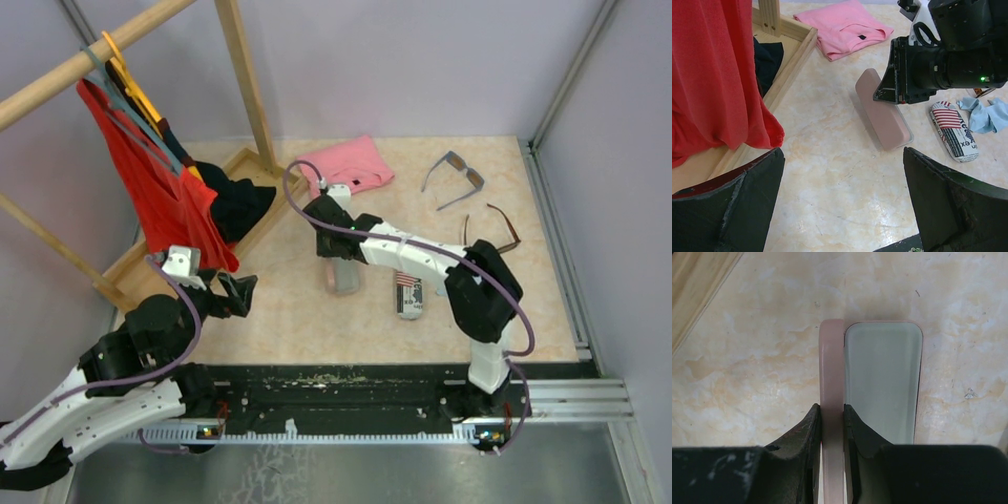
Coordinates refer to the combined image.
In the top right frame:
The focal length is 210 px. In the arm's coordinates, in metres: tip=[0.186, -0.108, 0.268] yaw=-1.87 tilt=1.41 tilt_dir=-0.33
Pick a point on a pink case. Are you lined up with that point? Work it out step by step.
Pink case: pixel (882, 118)
Going straight down, the gripper lands at: (817, 209)
Offset right in the picture ≈ 0.109 m
Offset up in the picture ≈ 0.158 m
Picture right, in the arm's axes = (cos(yaw), sin(yaw)) = (cos(-1.87), sin(-1.87)) = (-0.295, -0.956)
Picture up, in the arm's axes = (-sin(yaw), cos(yaw)) = (0.956, -0.295)
Move = offset right · picture right + offset up · picture up = 0.109 · (-0.295, -0.956) + 0.158 · (0.956, -0.295) = (0.119, -0.151) m
Target = tip + move = (0.186, -0.108) + (0.119, -0.151) = (0.305, -0.259) m
Length of the move = √(0.119² + (-0.151)²) = 0.192 m
Lined up (within 0.02 m)? 0.192 ≥ 0.02, so no
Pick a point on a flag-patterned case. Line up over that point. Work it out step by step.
Flag-patterned case: pixel (955, 137)
Going straight down, the gripper lands at: (817, 209)
Offset right in the picture ≈ 0.303 m
Offset up in the picture ≈ 0.158 m
Picture right, in the arm's axes = (cos(yaw), sin(yaw)) = (cos(-1.87), sin(-1.87)) = (-0.295, -0.956)
Picture up, in the arm's axes = (-sin(yaw), cos(yaw)) = (0.956, -0.295)
Move = offset right · picture right + offset up · picture up = 0.303 · (-0.295, -0.956) + 0.158 · (0.956, -0.295) = (0.062, -0.336) m
Target = tip + move = (0.186, -0.108) + (0.062, -0.336) = (0.248, -0.444) m
Length of the move = √(0.062² + (-0.336)²) = 0.342 m
Lined up before moving (within 0.02 m)? 0.342 ≥ 0.02, so no
